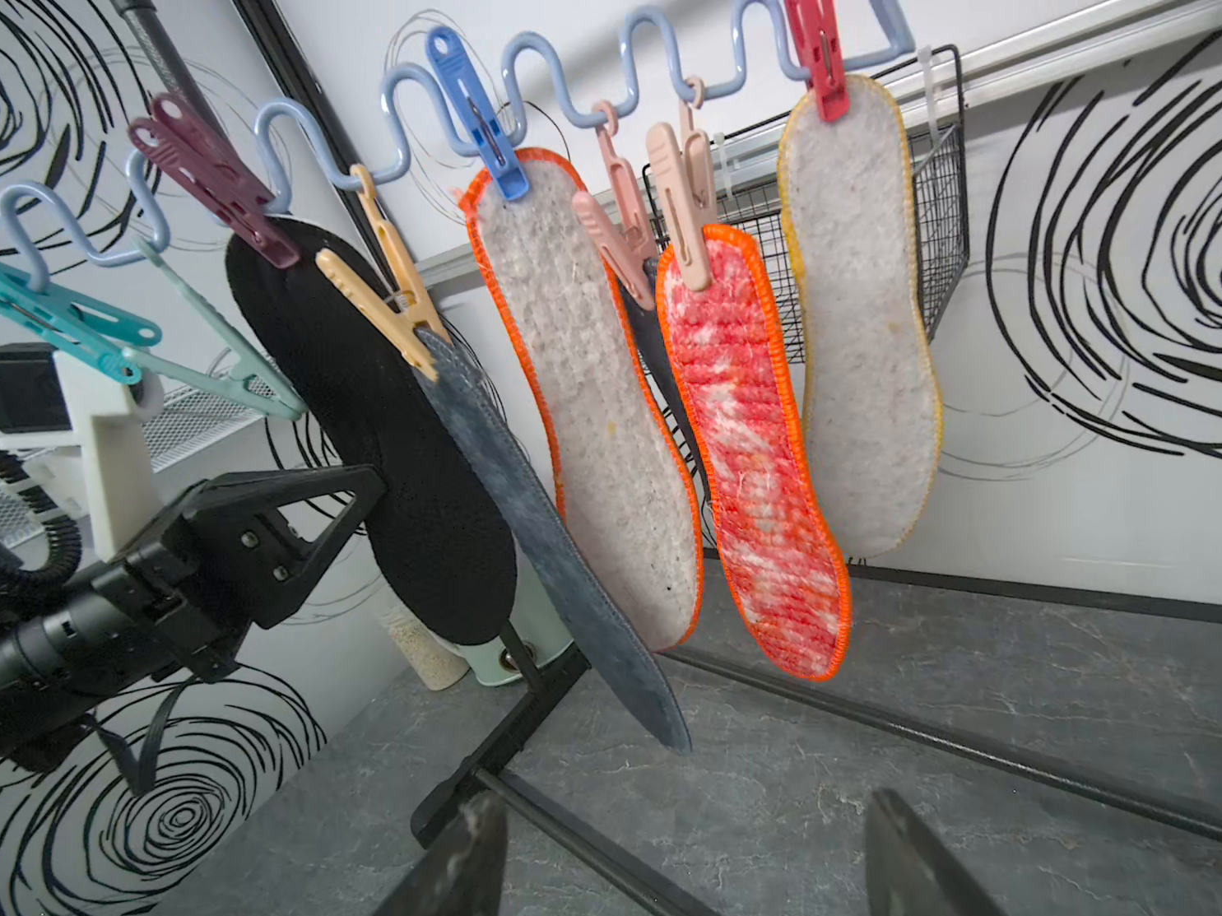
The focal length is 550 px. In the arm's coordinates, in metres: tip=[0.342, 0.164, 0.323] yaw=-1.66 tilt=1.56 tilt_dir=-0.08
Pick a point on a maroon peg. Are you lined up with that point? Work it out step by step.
Maroon peg: at (208, 166)
Where the gripper would land if it went straight down: below the image
Error right in the image ≈ -0.127 m
Error up in the image ≈ 0.161 m
Image right, in the arm's axes = (cos(yaw), sin(yaw)) = (cos(-1.66), sin(-1.66)) = (-0.089, -0.996)
Image up, in the arm's axes = (-sin(yaw), cos(yaw)) = (0.996, -0.089)
Move = error right * image right + error up * image up = -0.127 * (-0.089, -0.996) + 0.161 * (0.996, -0.089) = (0.172, 0.112) m
New position = tip + move = (0.342, 0.164) + (0.172, 0.112) = (0.514, 0.276) m
Distance to move = sqrt(0.172^2 + 0.112^2) = 0.205 m
Lined up (within 0.02 m)? 0.205 >= 0.02, so no
